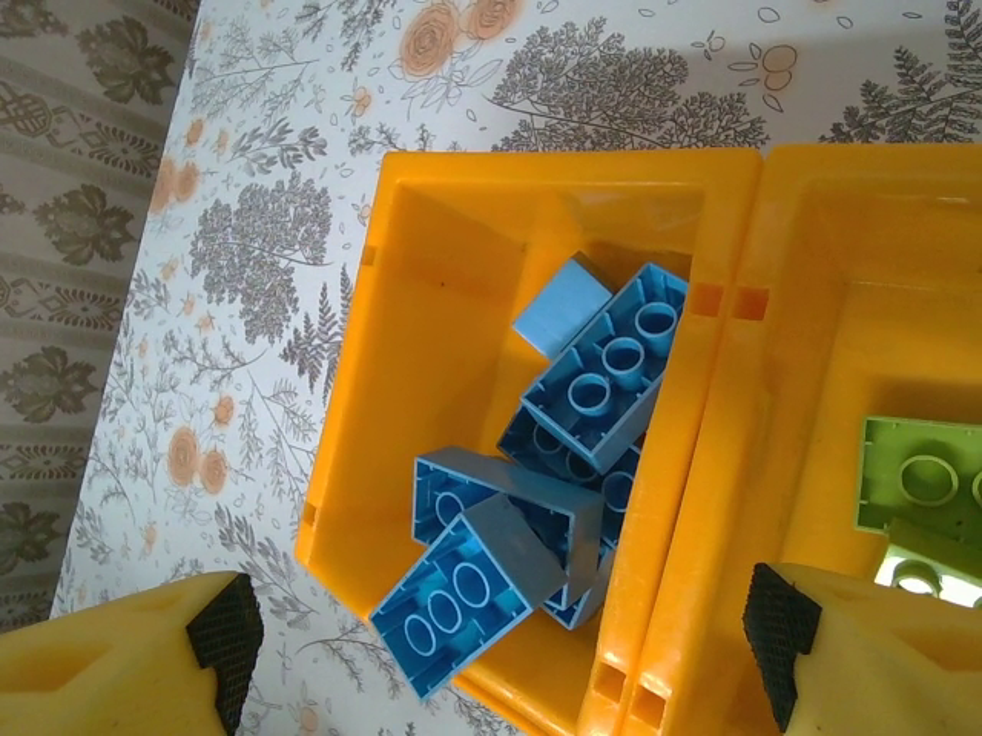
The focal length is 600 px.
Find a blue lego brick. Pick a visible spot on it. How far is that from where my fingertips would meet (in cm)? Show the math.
Where the fingertips would meet: at (503, 595), depth ≈ 9.3 cm
Blue lego brick: at (485, 574), depth ≈ 16.4 cm
Forward = object depth − fingertip depth = 16.4 − 9.3 = 7.1 cm
Right of the fingertips ≈ -0.4 cm
Down from the fingertips ≈ 2.1 cm
Straight-line distance = √(forward² + right² + down²) = √(7.1² + (-0.4)² + 2.1²) = 7.4 cm
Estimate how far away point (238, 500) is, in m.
0.359
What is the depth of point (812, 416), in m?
0.176
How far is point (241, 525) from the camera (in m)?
0.355
